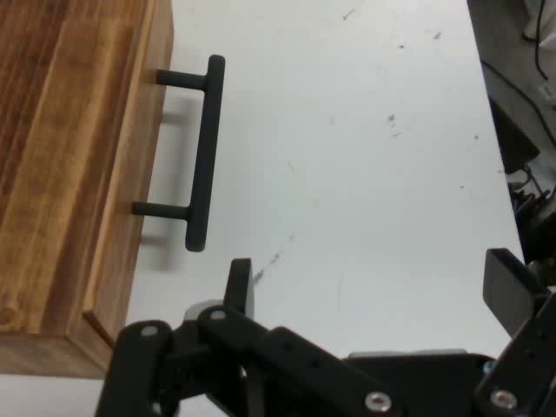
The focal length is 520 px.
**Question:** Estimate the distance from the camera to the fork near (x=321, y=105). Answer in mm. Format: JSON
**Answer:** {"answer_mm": null}

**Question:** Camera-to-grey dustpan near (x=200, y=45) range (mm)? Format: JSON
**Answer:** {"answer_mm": null}

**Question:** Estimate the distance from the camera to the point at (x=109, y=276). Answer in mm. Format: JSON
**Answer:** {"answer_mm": 315}

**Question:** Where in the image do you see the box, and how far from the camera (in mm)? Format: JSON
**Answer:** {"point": [69, 164], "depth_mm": 312}

